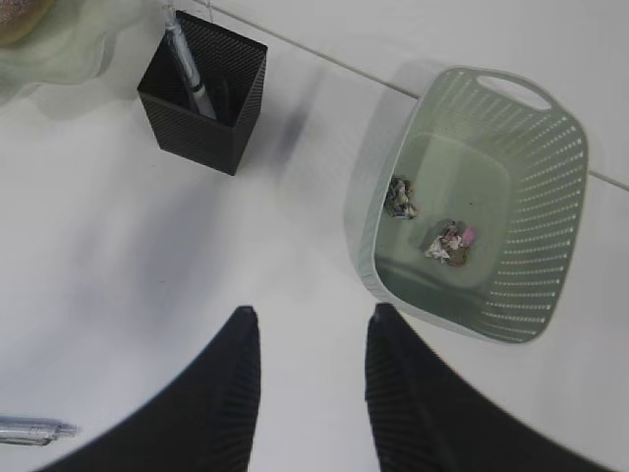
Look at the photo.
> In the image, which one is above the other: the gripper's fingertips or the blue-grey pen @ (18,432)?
The gripper's fingertips
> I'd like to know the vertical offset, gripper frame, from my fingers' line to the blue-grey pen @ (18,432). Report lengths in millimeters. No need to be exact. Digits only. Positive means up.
-222
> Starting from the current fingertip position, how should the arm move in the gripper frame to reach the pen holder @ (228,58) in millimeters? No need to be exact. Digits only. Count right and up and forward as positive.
(-61, 29, 306)
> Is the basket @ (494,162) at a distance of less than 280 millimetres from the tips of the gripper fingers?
No
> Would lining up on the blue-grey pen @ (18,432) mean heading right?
No
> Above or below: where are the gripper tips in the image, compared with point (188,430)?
Above
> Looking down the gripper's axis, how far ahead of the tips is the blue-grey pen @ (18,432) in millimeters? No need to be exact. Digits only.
169
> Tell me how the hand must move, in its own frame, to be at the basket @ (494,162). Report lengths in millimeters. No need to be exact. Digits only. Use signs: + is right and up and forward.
(189, -77, 358)
